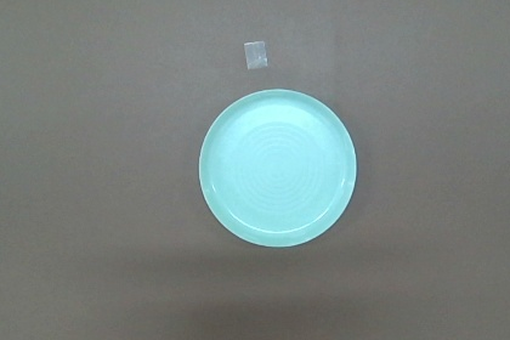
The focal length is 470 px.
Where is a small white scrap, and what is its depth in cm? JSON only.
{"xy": [255, 49], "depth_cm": 54.7}
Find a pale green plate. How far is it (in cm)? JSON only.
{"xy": [277, 154], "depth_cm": 56.2}
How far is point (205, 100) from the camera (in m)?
0.556
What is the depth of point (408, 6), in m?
0.538
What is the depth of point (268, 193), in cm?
56.8
